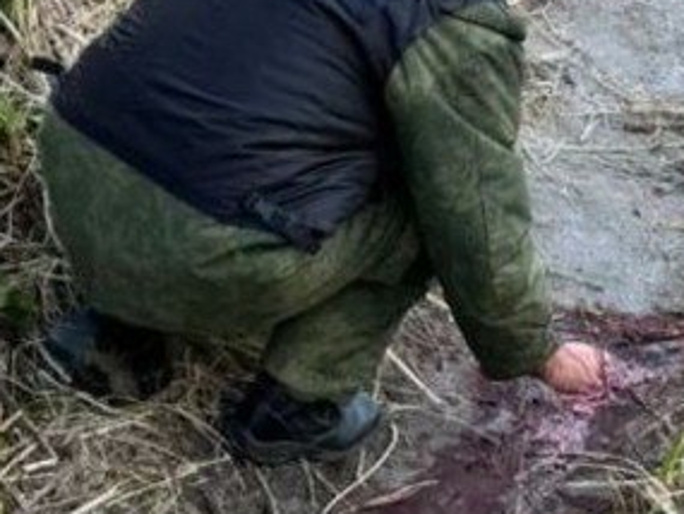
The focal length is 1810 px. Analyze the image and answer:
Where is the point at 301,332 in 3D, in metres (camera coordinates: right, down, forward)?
(-0.07, 0.13, 3.02)

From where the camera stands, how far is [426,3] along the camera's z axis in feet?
8.85

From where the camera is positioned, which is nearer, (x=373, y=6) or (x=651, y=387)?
(x=373, y=6)

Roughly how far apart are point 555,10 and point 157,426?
203 cm

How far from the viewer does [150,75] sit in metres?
2.77

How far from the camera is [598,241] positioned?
3.88m

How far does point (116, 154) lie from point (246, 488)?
0.66 meters

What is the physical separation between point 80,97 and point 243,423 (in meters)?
0.64

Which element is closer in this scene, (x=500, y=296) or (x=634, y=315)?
(x=500, y=296)

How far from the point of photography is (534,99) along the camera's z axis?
170 inches

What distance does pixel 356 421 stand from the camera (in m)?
3.19

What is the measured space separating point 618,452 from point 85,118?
1.14m

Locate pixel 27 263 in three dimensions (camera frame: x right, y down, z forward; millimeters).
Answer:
(-568, 11, 3287)

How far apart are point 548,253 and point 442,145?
3.69 feet

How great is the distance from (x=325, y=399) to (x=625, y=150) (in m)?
1.42

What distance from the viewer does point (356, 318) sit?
3050 millimetres

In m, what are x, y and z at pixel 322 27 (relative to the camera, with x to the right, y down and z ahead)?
(-0.03, -0.34, 2.72)

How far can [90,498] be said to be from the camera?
3.00 meters

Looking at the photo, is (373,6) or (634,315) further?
(634,315)

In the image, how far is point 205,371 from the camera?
325 cm

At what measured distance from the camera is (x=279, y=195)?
109 inches
